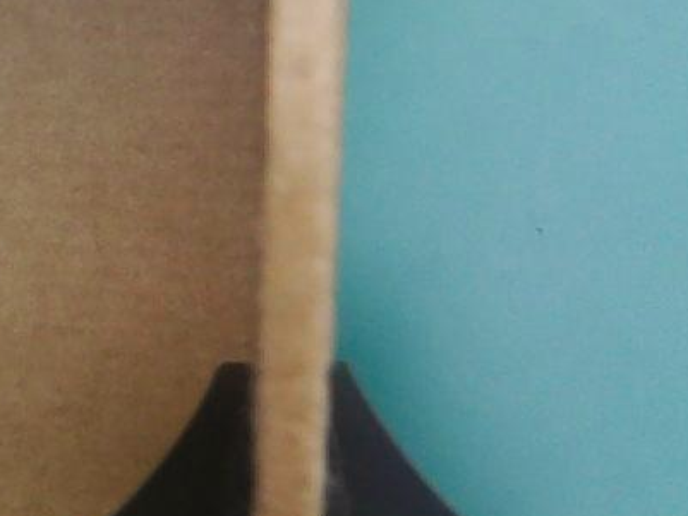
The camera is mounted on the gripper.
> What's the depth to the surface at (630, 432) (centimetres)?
The surface at (630, 432) sits about 36.4 centimetres away.
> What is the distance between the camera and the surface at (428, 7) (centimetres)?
41.1 centimetres, roughly.
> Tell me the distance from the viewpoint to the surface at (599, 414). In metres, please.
About 0.367 metres.
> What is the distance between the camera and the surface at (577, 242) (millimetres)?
It's about 382 millimetres away.
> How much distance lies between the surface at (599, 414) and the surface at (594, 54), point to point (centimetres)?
roughly 16.1 centimetres
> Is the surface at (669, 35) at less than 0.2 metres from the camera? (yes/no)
no
